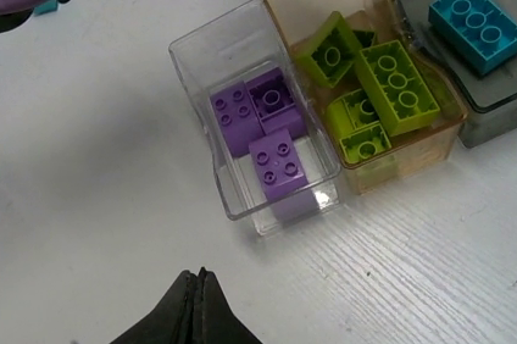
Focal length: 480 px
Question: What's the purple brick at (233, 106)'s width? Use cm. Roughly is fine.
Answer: 3 cm

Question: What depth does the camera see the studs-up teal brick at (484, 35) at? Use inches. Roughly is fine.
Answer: 13 in

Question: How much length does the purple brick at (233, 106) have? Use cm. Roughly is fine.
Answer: 5 cm

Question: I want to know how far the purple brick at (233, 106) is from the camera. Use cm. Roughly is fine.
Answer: 39 cm

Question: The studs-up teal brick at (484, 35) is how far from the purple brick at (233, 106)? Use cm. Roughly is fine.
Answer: 19 cm

